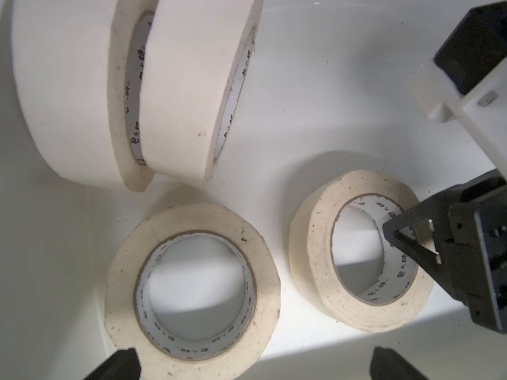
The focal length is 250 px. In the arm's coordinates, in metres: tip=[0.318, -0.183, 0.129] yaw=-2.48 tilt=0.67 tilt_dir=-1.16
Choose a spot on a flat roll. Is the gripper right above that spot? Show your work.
Flat roll: at (193, 299)
Spot straight below the gripper: (224, 311)
Offset right in the image ≈ -0.025 m
Offset up in the image ≈ 0.010 m
Image right, in the arm's axes = (cos(yaw), sin(yaw)) = (cos(-2.48), sin(-2.48)) = (-0.789, -0.614)
Image up, in the arm's axes = (-sin(yaw), cos(yaw)) = (0.614, -0.789)
Move = offset right × image right + offset up × image up = -0.025 × (-0.789, -0.614) + 0.010 × (0.614, -0.789) = (0.026, 0.007) m
New position = tip + move = (0.318, -0.183) + (0.026, 0.007) = (0.344, -0.176) m
Length of the move = √(0.026² + 0.007²) = 0.027 m
Lined up (within 0.02 m)? 0.027 ≥ 0.02, so no
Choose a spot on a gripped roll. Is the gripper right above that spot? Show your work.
Gripped roll: at (358, 249)
Spot straight below the gripper: (224, 311)
Offset right in the image ≈ 0.122 m
Offset up in the image ≈ 0.048 m
Image right, in the arm's axes = (cos(yaw), sin(yaw)) = (cos(-2.48), sin(-2.48)) = (-0.789, -0.614)
Image up, in the arm's axes = (-sin(yaw), cos(yaw)) = (0.614, -0.789)
Move = offset right × image right + offset up × image up = 0.122 × (-0.789, -0.614) + 0.048 × (0.614, -0.789) = (-0.067, -0.113) m
New position = tip + move = (0.318, -0.183) + (-0.067, -0.113) = (0.251, -0.296) m
Length of the move = √((-0.067)² + (-0.113)²) = 0.131 m
Lined up (within 0.02 m)? 0.131 ≥ 0.02, so no
